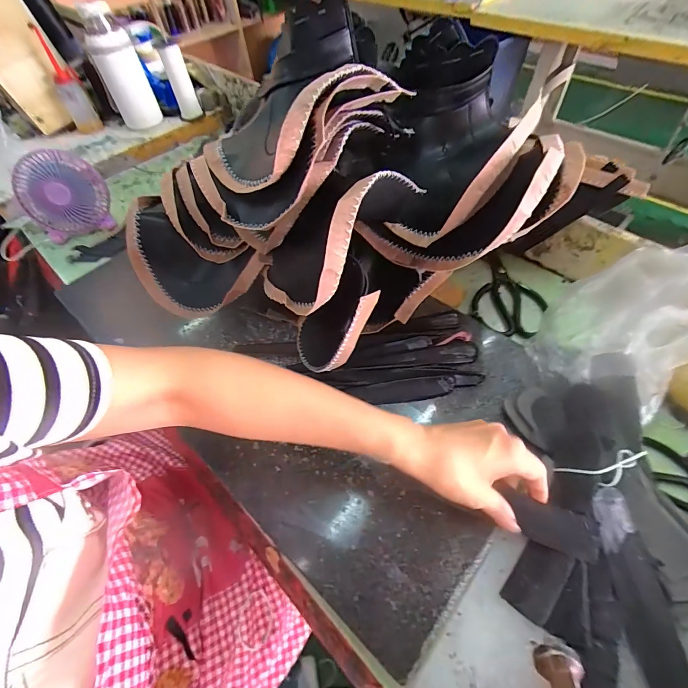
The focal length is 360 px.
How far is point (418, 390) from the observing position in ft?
1.313

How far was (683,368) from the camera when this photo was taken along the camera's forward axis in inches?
14.65

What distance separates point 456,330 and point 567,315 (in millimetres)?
118

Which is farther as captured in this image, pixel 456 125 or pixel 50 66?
pixel 50 66

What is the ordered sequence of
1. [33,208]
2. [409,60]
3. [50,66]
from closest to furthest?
1. [409,60]
2. [33,208]
3. [50,66]

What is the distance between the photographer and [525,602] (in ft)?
0.955

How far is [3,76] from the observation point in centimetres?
66.2

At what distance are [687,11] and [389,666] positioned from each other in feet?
5.770

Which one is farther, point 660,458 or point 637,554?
point 660,458

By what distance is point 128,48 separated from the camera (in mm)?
648

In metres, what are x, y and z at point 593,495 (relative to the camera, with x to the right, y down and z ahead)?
(0.213, 0.130, 0.311)

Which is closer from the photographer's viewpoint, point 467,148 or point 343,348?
point 343,348

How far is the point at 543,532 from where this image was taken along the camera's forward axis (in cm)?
30.9

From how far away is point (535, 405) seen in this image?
14.44 inches

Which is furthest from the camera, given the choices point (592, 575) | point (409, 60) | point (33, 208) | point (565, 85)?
point (565, 85)

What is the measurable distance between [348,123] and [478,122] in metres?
0.157

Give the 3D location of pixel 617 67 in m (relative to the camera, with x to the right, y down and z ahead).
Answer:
(1.015, -1.027, 1.350)

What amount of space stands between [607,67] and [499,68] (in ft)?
1.434

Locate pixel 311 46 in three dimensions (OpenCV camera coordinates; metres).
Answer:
(-0.029, -0.270, 0.329)

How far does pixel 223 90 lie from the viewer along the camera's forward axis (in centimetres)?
77.6

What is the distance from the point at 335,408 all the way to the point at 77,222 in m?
0.595

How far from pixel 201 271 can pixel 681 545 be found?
0.514 m

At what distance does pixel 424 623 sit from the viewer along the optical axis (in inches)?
11.39
